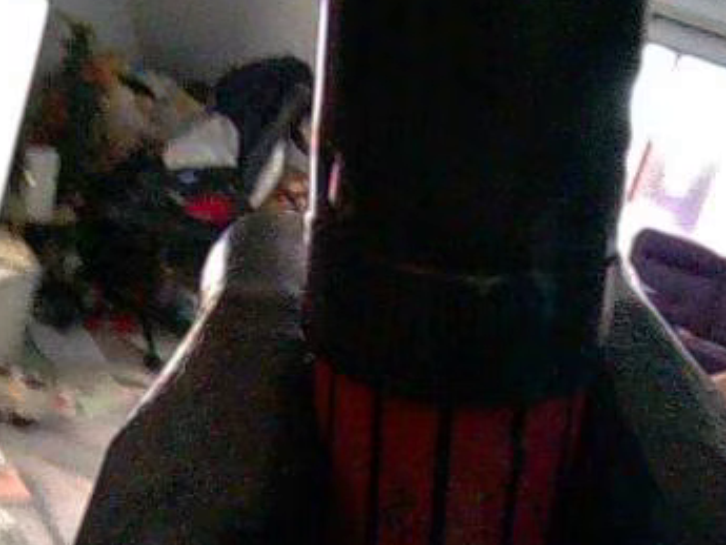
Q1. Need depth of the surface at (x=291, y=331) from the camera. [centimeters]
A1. around 6.8cm

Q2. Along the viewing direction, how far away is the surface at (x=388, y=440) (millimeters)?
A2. around 61mm

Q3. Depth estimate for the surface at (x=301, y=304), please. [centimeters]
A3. around 6.8cm

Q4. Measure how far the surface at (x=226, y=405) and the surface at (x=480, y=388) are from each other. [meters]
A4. around 0.018m

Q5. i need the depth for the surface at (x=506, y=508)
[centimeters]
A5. around 6.2cm

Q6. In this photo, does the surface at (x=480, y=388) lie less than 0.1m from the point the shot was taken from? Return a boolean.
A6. true

